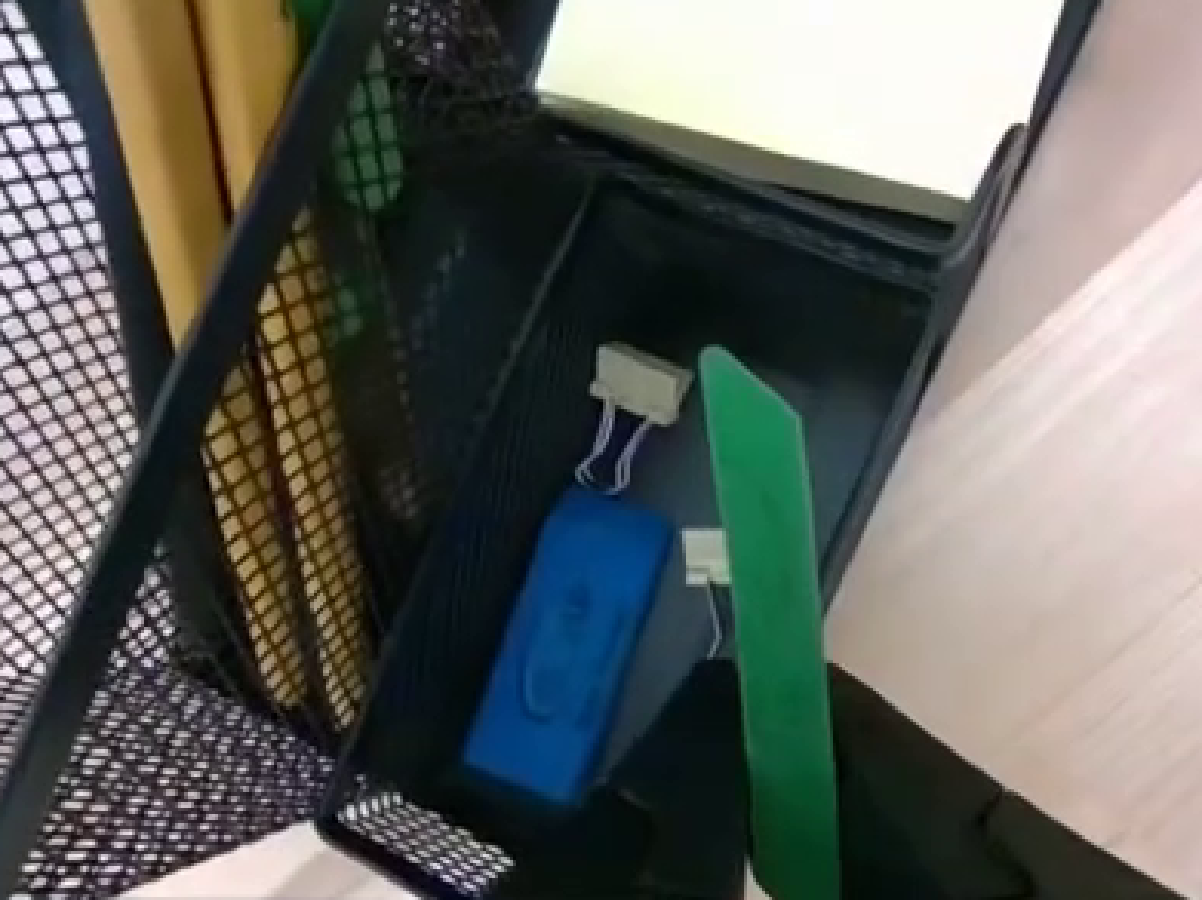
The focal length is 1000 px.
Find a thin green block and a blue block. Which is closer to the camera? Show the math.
Thin green block: at (763, 542), depth ≈ 8.0 cm
Blue block: at (536, 738), depth ≈ 16.3 cm
Depths: 8.0 < 16.3
Answer: thin green block
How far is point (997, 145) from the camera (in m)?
0.151
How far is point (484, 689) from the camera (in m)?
0.166
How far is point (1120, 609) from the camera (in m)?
0.156
